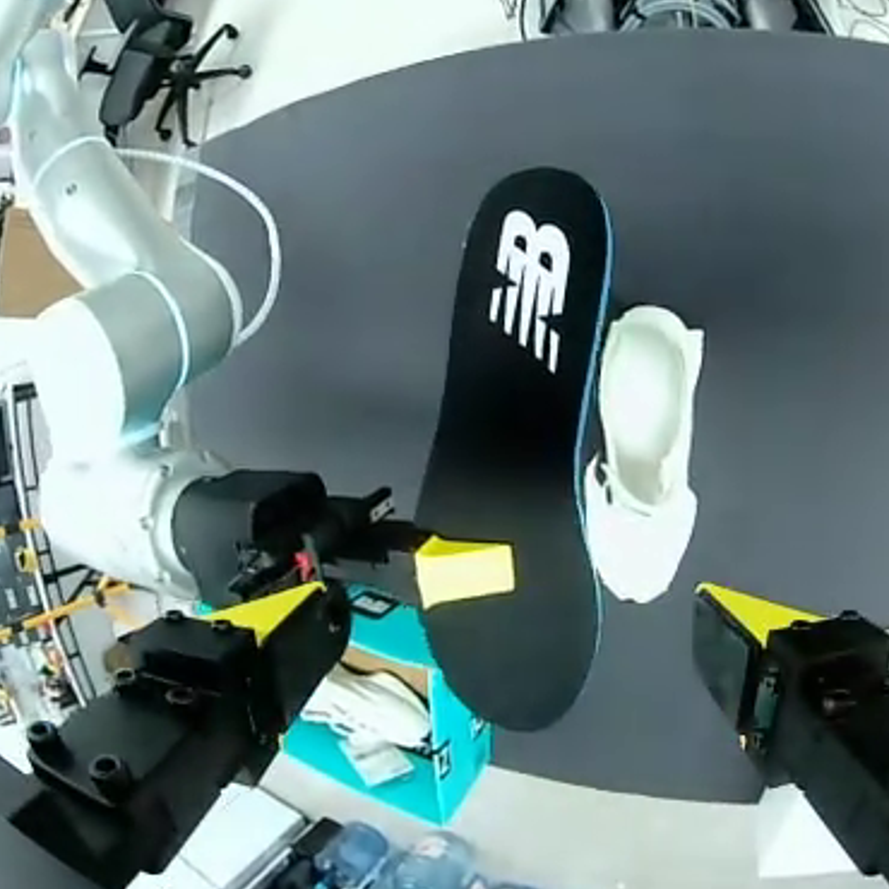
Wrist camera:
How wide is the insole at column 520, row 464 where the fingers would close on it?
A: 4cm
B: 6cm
B
